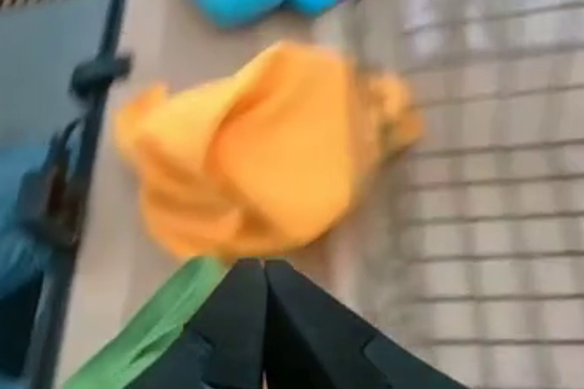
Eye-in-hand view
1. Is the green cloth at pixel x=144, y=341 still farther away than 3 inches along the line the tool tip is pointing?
yes
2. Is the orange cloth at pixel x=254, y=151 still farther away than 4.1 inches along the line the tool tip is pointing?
yes
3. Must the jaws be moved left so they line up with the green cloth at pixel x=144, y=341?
yes
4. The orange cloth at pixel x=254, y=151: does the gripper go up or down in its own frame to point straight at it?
down
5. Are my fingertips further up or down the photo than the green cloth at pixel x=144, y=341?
up
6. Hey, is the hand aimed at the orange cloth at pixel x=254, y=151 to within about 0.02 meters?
no
